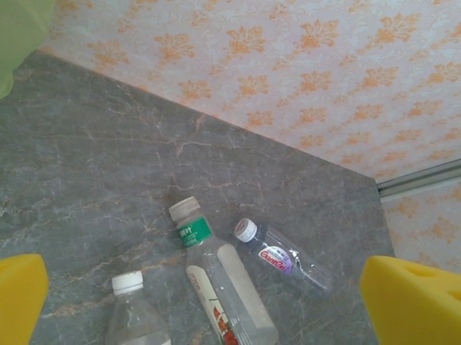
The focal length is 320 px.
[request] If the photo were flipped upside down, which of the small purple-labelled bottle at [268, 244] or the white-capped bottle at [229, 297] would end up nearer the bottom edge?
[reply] The small purple-labelled bottle.
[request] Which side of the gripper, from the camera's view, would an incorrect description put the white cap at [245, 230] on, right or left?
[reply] Left.
